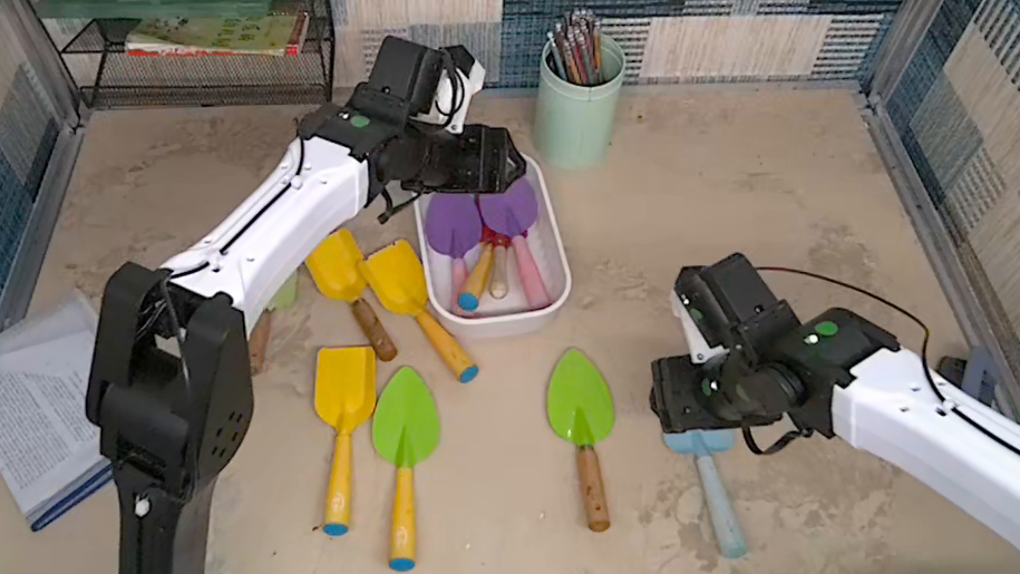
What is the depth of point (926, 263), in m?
1.053
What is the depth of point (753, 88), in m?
1.271
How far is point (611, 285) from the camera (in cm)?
103.7
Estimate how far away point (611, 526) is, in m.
0.842
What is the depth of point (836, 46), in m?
1.224
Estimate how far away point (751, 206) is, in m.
1.118
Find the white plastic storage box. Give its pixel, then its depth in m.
(555, 272), 1.005 m
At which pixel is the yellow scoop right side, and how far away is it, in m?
(469, 300), 0.957 m
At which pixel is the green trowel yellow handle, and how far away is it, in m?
(406, 424), 0.918 m
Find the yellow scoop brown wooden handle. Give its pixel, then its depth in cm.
(336, 263), 104.0 cm
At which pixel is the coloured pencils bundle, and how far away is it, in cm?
(575, 40), 104.7 cm
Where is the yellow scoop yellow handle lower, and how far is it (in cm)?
(345, 380), 93.4 cm
